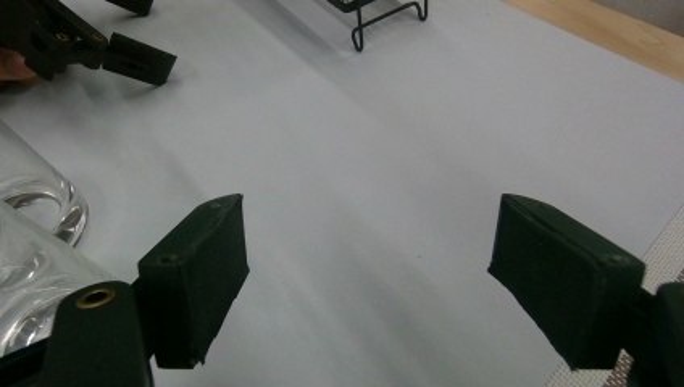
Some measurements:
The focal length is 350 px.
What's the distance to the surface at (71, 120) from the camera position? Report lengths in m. 0.234
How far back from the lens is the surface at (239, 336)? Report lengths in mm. 156
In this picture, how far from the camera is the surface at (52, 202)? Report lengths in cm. 19.0
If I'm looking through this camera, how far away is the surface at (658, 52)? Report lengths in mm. 268
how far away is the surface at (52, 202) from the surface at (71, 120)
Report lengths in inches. 2.9
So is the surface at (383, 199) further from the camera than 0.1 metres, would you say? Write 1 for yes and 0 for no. 1
